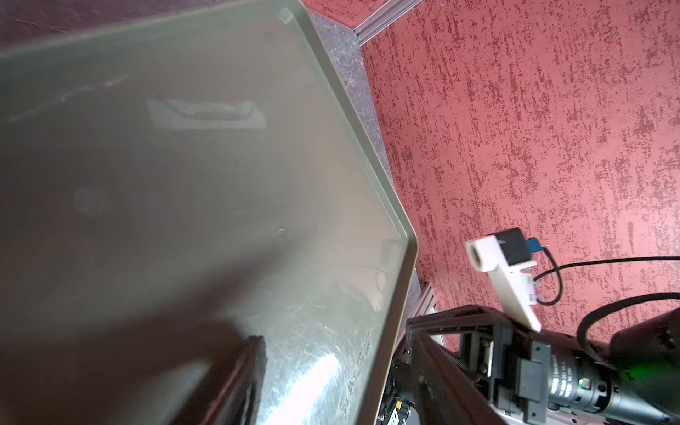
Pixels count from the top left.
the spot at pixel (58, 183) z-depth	6 centimeters.
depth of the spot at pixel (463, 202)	66 centimeters.
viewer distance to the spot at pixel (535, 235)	59 centimeters.
